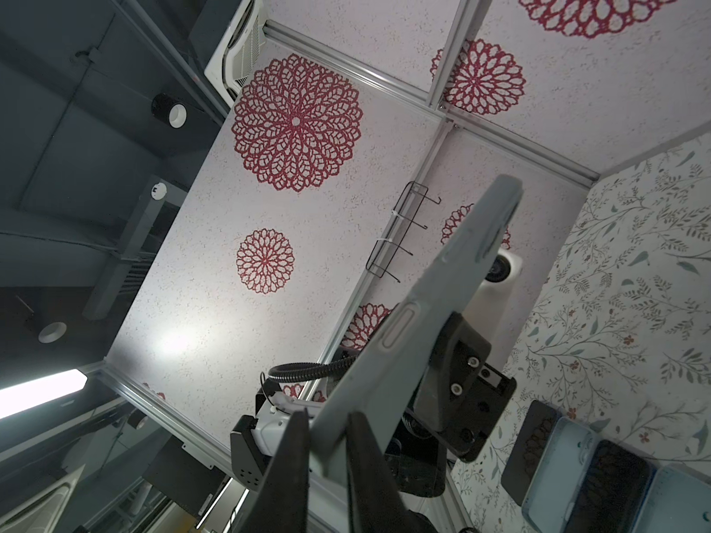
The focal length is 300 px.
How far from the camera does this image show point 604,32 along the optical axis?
0.489 meters

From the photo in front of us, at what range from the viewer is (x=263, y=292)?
0.809 m

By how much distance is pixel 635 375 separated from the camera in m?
0.419

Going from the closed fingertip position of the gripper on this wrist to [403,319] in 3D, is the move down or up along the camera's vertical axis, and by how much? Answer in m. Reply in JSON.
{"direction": "up", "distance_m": 0.030}

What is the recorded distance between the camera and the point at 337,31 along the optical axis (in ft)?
2.443

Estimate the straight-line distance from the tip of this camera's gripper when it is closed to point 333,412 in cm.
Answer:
0.6

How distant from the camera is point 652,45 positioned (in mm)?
479

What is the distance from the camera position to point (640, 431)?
1.257 ft

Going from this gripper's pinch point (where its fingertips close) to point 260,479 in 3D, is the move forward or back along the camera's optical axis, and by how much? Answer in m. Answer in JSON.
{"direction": "forward", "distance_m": 0.322}

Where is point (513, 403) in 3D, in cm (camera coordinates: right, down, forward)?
(30.5, 25.0, 62.0)

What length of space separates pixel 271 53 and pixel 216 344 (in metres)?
0.813

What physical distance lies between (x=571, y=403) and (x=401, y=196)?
1.705 ft

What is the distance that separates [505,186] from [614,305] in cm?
49.9

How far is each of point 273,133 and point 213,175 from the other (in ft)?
0.699

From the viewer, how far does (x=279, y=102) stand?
2.759 ft

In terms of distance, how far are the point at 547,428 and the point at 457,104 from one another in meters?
0.688

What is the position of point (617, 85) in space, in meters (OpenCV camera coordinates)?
(0.452, -0.295, 0.554)

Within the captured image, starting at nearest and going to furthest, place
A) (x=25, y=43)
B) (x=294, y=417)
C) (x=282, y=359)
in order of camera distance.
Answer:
(x=294, y=417)
(x=282, y=359)
(x=25, y=43)

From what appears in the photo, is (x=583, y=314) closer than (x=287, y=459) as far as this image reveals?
No

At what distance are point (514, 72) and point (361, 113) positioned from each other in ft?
1.206

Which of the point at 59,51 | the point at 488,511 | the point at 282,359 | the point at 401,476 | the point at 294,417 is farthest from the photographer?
the point at 59,51

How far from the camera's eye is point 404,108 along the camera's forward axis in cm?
82.2

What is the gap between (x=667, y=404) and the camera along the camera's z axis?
1.212 feet

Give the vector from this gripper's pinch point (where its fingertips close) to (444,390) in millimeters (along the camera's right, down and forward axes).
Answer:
(61, 21, 90)

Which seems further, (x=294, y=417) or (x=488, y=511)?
(x=488, y=511)

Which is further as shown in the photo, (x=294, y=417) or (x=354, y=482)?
(x=294, y=417)

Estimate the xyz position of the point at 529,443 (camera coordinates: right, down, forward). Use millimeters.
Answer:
(279, 270, 518)
